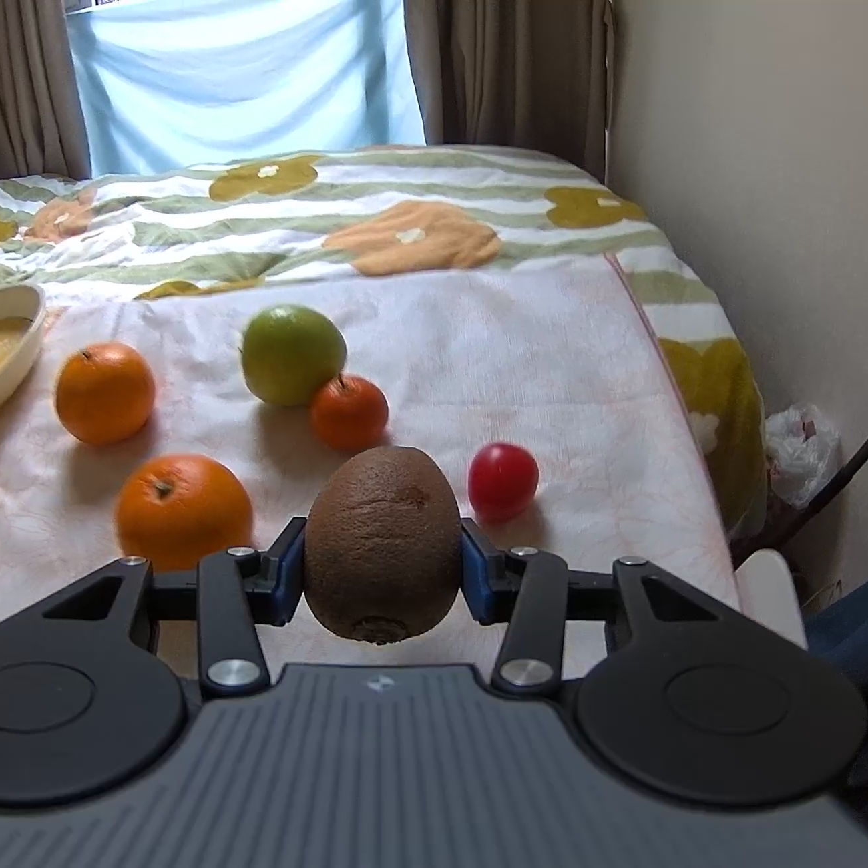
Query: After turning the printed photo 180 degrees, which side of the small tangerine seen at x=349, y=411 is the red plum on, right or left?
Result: left
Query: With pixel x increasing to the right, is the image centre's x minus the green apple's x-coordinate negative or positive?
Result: positive
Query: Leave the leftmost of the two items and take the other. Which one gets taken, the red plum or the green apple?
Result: the red plum
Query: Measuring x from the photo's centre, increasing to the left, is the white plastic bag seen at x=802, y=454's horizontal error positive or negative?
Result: negative
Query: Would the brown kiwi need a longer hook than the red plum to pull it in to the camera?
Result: no
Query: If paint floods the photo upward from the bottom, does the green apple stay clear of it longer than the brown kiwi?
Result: yes
